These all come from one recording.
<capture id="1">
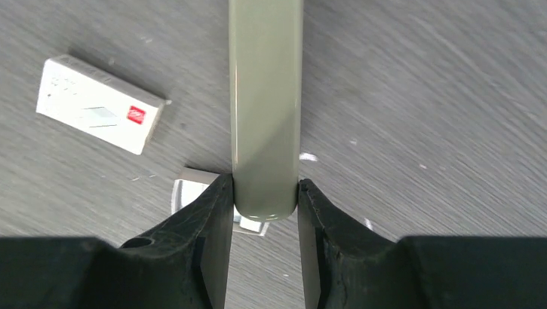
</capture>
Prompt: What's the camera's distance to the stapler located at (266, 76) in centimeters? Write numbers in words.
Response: twelve centimetres

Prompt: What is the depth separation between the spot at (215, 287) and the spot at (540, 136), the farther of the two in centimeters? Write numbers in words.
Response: eight centimetres

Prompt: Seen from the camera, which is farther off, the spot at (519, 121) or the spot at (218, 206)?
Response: the spot at (519, 121)

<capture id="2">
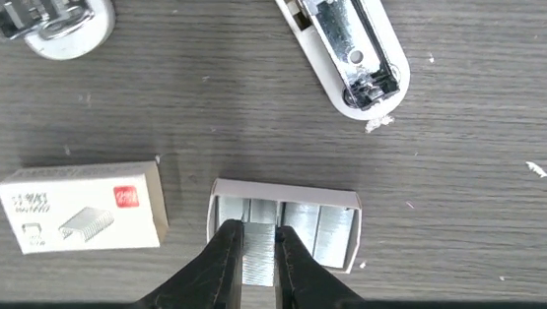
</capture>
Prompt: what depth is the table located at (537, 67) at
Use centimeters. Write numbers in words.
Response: fifteen centimetres

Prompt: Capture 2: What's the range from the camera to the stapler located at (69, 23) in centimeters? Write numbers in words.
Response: thirteen centimetres

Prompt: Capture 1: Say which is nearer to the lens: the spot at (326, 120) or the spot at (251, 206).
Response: the spot at (251, 206)

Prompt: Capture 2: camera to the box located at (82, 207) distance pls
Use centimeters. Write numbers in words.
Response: fifteen centimetres

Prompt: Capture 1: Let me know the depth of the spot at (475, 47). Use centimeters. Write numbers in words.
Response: sixteen centimetres

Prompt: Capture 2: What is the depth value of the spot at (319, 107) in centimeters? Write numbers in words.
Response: fifteen centimetres

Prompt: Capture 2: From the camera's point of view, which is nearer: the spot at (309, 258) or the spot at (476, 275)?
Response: the spot at (309, 258)

